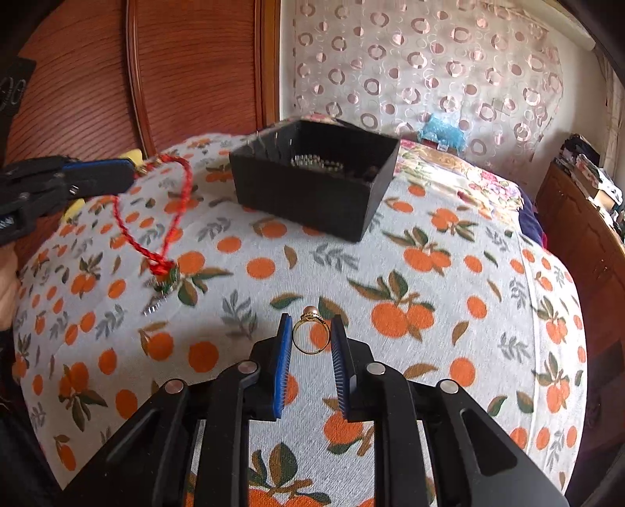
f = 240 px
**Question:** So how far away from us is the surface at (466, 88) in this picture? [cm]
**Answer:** 115.4 cm

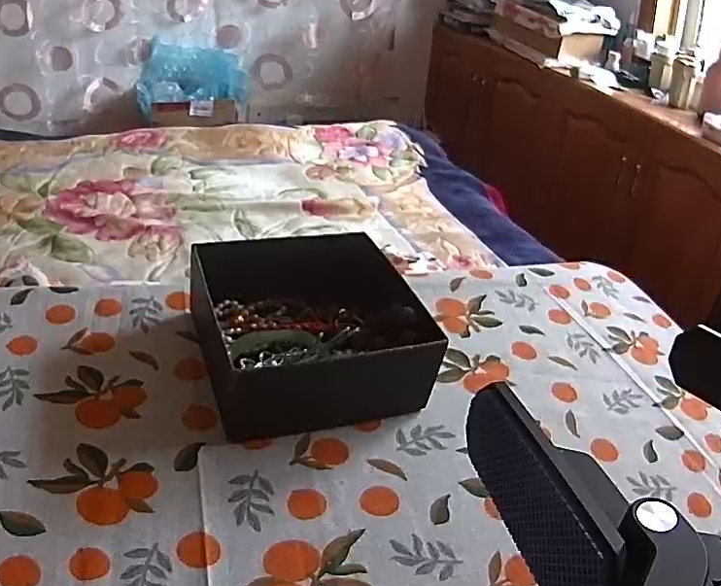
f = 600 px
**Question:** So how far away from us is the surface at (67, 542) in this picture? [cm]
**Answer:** 24.6 cm

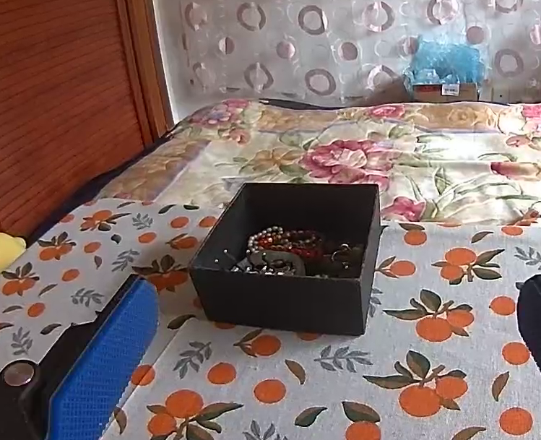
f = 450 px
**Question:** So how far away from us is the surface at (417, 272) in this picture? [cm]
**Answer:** 35.9 cm

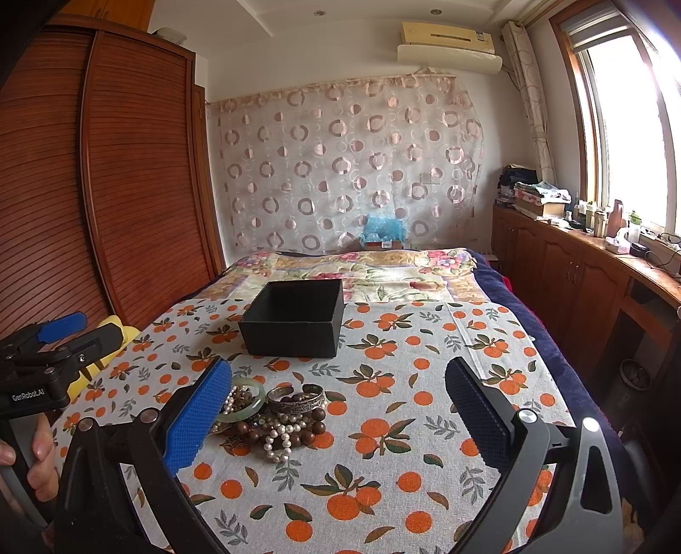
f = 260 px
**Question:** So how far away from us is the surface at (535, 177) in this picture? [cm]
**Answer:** 149.2 cm

